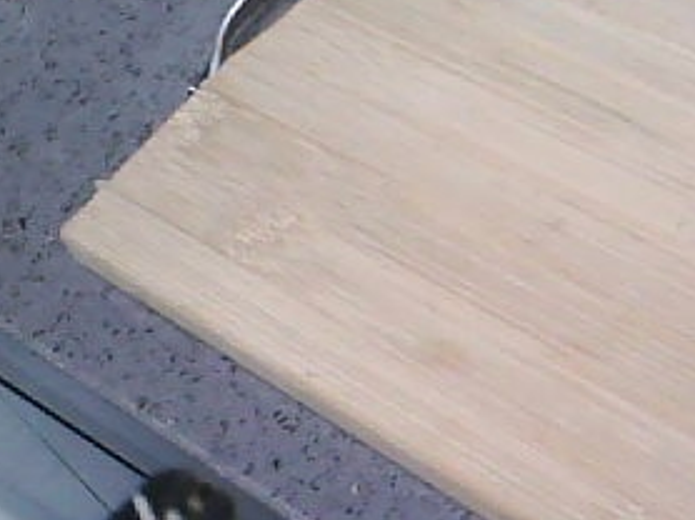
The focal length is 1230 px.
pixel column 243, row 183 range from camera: 37.1 centimeters
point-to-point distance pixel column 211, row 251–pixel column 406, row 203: 5.8 centimeters
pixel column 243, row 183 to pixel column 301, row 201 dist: 1.9 centimeters
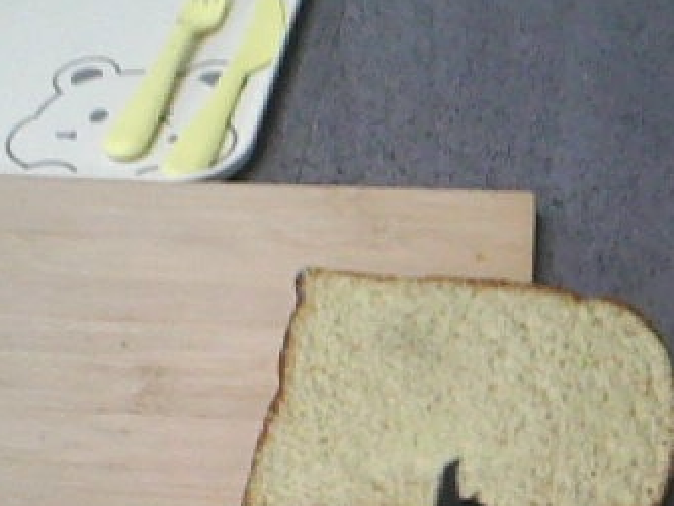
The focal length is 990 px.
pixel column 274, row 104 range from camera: 52.3 centimeters
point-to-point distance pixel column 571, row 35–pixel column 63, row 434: 34.0 centimeters
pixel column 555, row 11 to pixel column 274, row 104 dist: 17.0 centimeters
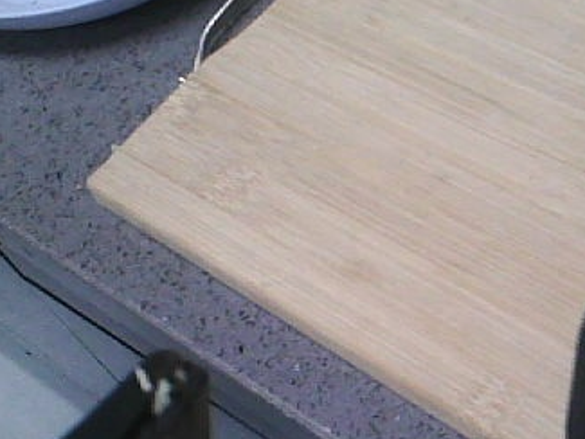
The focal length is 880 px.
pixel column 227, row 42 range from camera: 41.9 centimeters
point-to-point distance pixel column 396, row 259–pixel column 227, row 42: 15.0 centimeters
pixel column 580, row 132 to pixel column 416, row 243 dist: 8.2 centimeters
